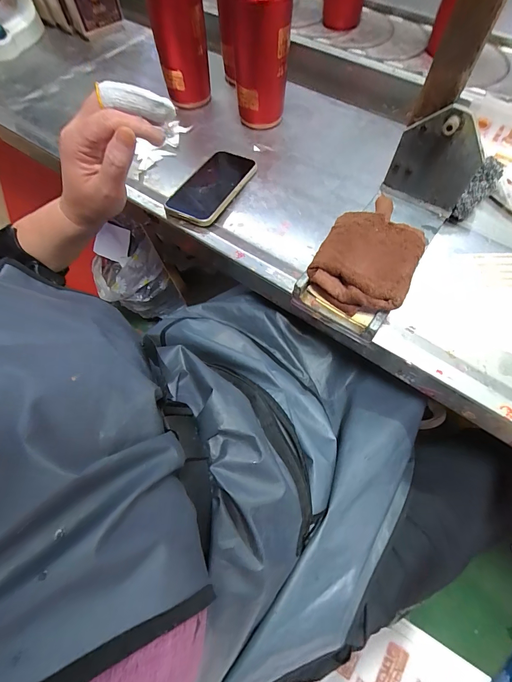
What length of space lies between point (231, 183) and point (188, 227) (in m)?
0.095

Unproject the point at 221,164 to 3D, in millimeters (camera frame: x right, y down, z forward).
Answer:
(-53, -275, 507)

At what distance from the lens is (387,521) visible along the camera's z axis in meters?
0.367

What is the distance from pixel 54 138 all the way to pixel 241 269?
39.7 centimetres

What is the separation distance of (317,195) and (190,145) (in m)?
0.236

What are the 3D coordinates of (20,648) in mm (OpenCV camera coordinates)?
(-80, 105, 111)

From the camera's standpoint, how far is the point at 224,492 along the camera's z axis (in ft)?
0.814

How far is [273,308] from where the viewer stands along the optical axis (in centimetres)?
45.9

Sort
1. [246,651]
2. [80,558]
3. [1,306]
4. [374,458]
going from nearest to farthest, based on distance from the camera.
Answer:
[80,558] < [1,306] < [246,651] < [374,458]

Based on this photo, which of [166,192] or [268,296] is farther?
[166,192]

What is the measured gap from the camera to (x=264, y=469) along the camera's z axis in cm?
26.0

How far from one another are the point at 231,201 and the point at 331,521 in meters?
0.419

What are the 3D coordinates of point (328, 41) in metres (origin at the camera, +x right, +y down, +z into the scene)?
(0.134, -0.555, 0.603)

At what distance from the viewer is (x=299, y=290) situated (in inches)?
14.47

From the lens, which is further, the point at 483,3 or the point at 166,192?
the point at 166,192

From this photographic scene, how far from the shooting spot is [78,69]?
618 millimetres

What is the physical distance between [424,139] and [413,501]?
0.438m

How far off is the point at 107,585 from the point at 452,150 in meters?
0.510

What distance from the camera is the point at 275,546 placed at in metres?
0.258

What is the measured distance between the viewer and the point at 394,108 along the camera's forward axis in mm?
615

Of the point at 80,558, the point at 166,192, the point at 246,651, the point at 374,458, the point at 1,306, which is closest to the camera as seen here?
the point at 80,558

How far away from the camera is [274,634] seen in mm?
279

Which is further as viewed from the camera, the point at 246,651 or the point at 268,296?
the point at 268,296
